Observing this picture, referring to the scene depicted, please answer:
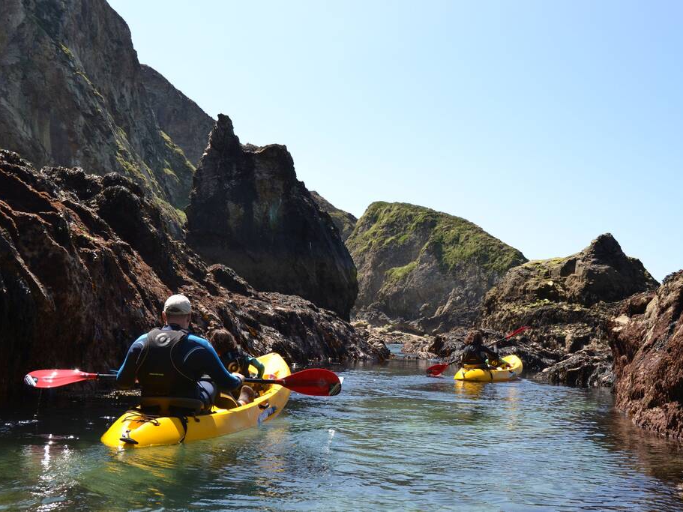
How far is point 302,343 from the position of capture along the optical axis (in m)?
26.8

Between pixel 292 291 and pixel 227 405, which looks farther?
pixel 292 291

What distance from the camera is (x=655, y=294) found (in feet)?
45.7

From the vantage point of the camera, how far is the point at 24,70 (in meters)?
50.7

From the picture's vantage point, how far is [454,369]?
93.3 ft

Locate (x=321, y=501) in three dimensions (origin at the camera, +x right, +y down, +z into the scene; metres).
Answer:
(-0.19, 2.29, 6.15)

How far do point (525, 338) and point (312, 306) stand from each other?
37.2 feet

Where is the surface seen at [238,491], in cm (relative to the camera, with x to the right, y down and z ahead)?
(-99, 226, 633)

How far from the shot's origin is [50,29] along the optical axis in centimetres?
5789

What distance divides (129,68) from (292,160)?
3611 centimetres

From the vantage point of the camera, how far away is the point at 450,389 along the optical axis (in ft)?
62.2

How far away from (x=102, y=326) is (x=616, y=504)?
1069 cm

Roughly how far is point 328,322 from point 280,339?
26.9ft

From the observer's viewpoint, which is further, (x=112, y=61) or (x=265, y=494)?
(x=112, y=61)

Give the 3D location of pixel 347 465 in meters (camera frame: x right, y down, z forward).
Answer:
(0.07, 2.51, 7.91)

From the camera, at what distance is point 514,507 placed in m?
6.20

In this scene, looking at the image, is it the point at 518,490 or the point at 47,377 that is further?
the point at 47,377

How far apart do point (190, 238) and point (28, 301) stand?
37436 millimetres

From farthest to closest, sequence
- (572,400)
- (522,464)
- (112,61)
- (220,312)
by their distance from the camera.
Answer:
(112,61)
(220,312)
(572,400)
(522,464)

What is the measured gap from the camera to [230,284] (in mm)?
27234

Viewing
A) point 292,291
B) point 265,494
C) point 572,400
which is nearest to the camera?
point 265,494

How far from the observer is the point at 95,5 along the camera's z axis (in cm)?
7144

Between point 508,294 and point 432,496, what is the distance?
154ft
